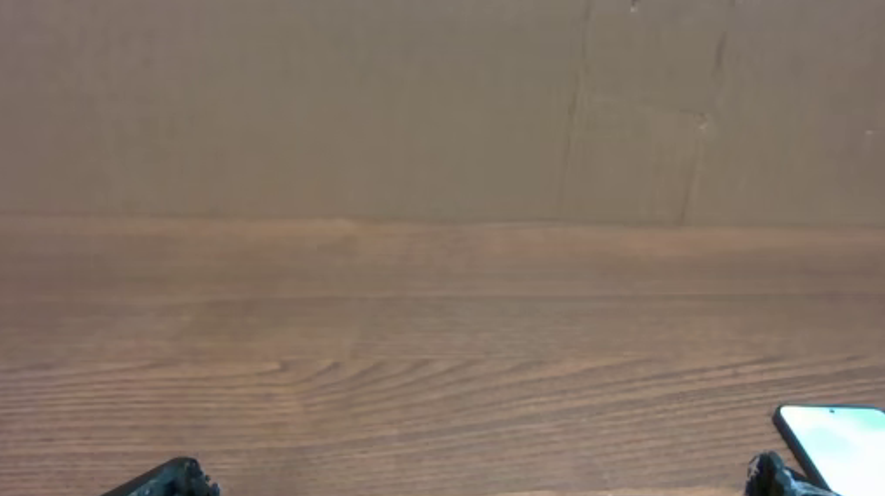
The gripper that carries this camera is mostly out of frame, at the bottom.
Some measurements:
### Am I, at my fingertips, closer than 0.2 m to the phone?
no

